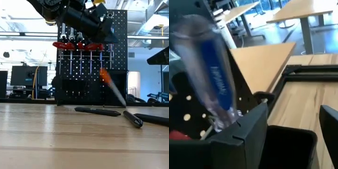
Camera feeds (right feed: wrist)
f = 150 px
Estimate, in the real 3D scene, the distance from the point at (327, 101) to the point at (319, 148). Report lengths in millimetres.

roughly 143 mm

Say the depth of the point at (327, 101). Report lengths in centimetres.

I'd say 40.1 cm.

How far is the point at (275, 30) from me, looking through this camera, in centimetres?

Close to 340.2 cm.

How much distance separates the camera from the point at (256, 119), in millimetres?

80 mm or so.

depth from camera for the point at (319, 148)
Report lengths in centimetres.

The depth is 31.1 cm.

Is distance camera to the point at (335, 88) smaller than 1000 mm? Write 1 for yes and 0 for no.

1

